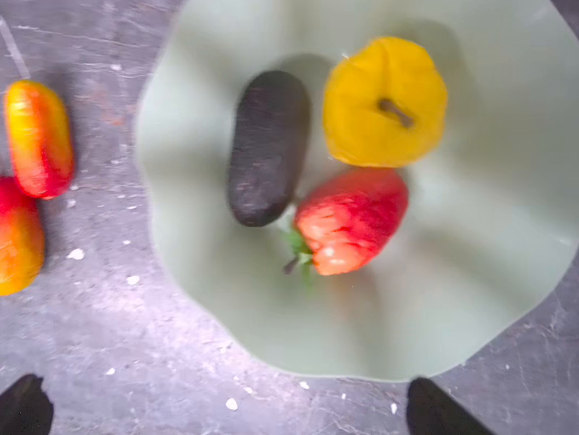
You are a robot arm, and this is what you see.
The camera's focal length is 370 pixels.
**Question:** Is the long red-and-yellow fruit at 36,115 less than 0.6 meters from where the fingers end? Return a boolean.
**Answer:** true

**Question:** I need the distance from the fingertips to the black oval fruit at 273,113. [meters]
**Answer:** 0.152

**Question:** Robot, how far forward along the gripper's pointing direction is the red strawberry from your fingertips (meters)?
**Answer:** 0.117

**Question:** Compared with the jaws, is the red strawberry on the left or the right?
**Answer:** right

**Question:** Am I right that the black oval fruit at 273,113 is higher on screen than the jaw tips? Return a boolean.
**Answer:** true

